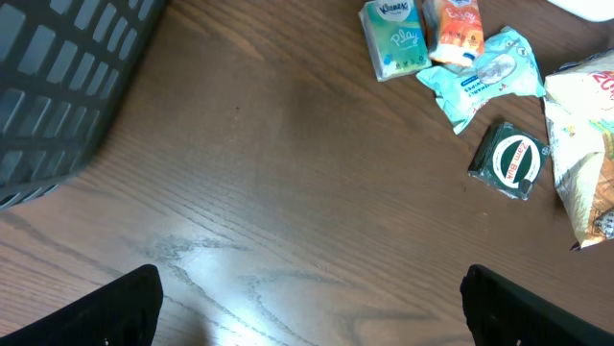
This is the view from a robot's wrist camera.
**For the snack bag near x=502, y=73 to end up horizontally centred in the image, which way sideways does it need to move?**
left

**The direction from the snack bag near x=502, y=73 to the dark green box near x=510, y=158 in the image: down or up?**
down

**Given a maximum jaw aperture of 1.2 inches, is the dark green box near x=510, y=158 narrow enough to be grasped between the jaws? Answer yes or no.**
no

